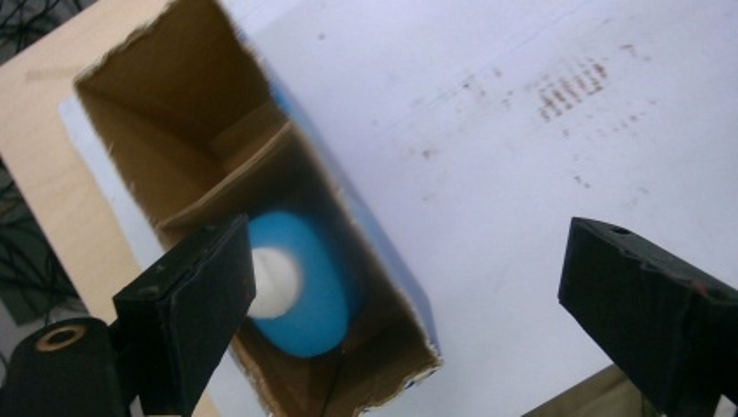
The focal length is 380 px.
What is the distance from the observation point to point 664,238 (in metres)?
0.345

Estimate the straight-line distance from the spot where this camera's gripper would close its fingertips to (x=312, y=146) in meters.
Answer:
0.107

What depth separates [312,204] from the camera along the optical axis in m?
0.361

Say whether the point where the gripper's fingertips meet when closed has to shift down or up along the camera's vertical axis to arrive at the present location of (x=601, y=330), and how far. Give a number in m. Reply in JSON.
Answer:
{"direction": "down", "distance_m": 0.019}

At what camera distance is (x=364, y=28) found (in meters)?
0.370

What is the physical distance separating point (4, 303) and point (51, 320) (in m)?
0.146

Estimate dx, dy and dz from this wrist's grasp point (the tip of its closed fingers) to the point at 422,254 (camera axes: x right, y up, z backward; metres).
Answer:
(0.040, -0.036, -0.245)

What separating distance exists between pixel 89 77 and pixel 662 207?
459 mm

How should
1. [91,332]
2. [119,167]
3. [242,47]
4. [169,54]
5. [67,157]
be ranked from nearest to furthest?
[91,332] → [119,167] → [169,54] → [242,47] → [67,157]

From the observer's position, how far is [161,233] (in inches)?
8.09

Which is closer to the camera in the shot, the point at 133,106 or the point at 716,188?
the point at 133,106

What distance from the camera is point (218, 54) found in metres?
0.269

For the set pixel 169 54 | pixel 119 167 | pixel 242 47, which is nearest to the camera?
pixel 119 167

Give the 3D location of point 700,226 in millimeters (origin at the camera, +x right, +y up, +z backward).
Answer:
(304, -16, -344)

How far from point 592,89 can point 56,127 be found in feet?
1.809

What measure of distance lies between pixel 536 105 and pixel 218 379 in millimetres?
411

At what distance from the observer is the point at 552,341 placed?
35.0cm

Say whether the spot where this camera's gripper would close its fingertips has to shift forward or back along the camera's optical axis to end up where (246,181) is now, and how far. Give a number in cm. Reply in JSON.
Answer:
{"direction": "forward", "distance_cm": 11.1}

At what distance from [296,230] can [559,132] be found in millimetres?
278

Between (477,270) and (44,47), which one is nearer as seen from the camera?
(477,270)

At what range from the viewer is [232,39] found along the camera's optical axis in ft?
0.858

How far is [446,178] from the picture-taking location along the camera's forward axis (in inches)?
14.16

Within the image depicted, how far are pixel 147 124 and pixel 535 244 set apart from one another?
33.9 centimetres

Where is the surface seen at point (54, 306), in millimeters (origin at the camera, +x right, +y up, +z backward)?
(-886, -275, -1055)

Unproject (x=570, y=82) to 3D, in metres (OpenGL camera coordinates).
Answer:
(0.189, 0.120, -0.354)

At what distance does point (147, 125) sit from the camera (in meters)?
0.269
